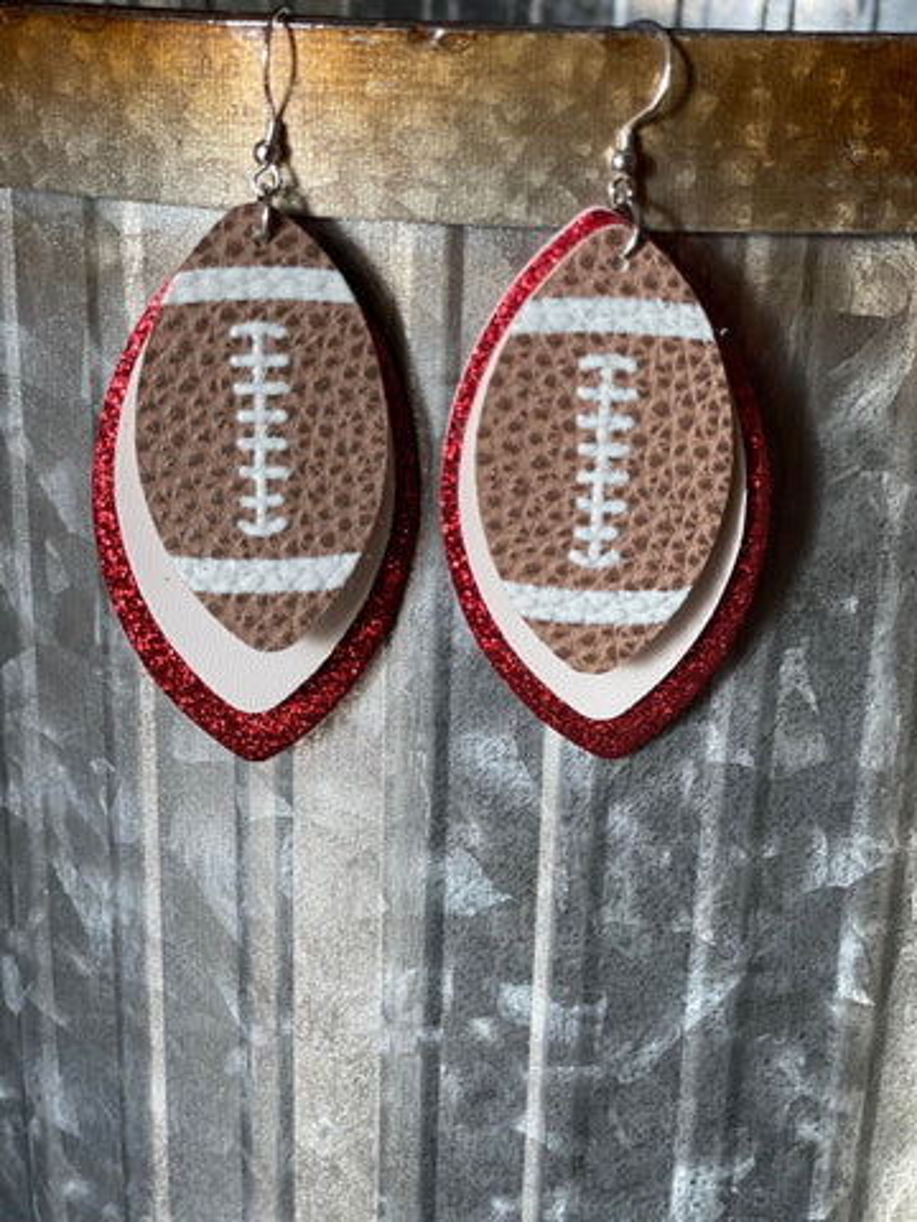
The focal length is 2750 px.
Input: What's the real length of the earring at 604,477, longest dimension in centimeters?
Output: Around 7.5 cm.
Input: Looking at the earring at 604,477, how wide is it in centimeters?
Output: Around 3.3 cm.
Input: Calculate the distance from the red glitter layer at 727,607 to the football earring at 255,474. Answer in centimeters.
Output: Around 5.1 cm.
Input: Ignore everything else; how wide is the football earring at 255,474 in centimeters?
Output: Around 3.3 cm.
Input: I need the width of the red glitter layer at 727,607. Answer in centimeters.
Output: Around 3.4 cm.
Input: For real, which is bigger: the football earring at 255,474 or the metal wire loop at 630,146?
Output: The football earring.
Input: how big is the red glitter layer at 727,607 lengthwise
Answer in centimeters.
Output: Around 5.4 cm.
